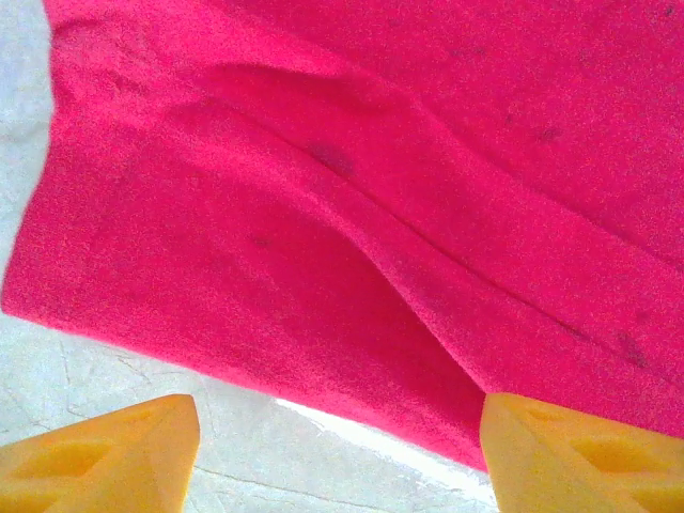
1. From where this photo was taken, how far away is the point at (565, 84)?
128 millimeters
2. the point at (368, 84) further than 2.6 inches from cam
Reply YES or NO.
YES
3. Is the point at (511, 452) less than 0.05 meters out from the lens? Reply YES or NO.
NO
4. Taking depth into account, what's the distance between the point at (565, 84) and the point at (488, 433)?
105 millimeters
